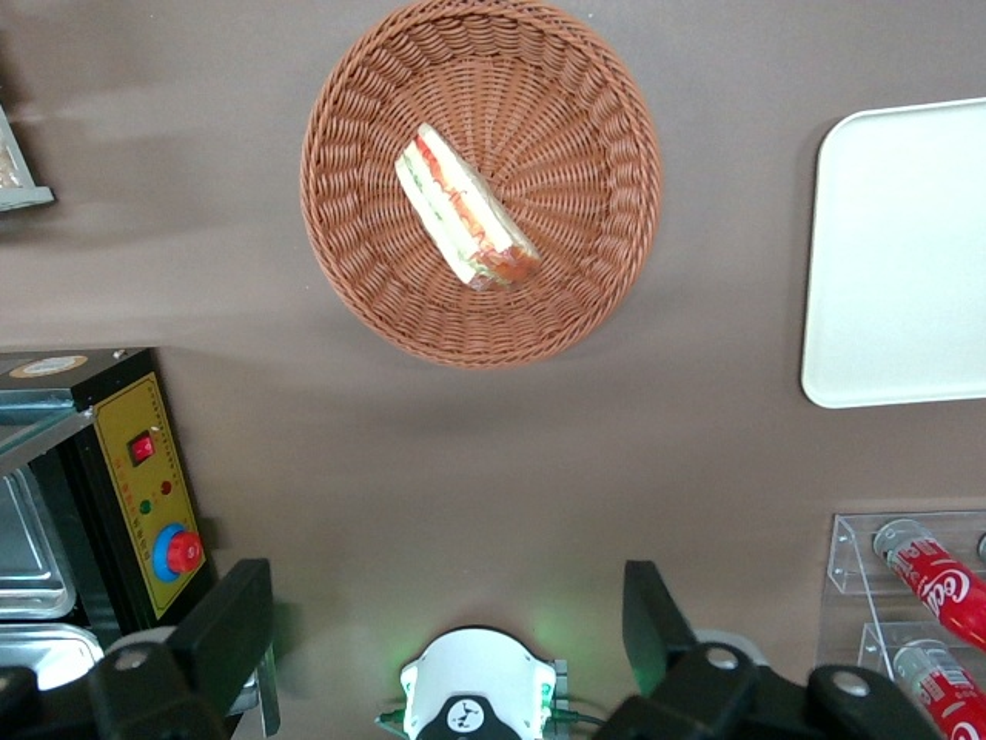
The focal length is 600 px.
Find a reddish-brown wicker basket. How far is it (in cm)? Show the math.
Location: (535, 100)
Opposite edges: (301, 184), (660, 184)
Span in the image = 660 − 301 = 359 px
Real span ≈ 29.1 cm
Distance = focal length × real span ÷ span in the image = 600 × 29.1 ÷ 359 = 48.6 cm
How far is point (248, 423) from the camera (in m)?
0.634
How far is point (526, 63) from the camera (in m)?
0.488
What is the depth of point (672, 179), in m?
0.521
